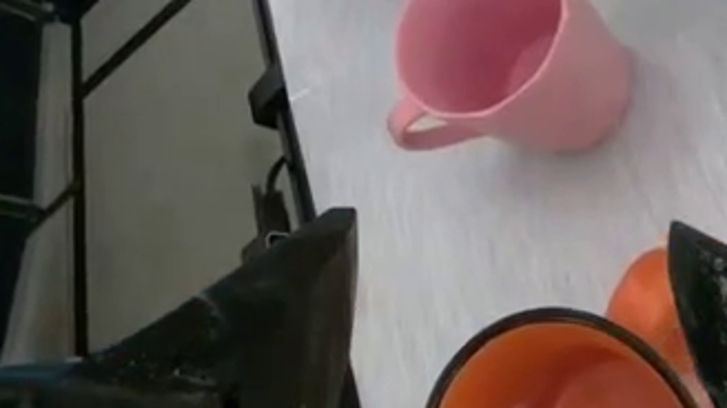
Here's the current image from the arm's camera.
Operator: Going by the picture, should the pink mug be shifted right or left to make it less off-centre?
Robot: left
Operator: If one sentence says the pink mug is not left of centre and another says the pink mug is not right of centre, which sentence is wrong, the first or the second?
Robot: the second
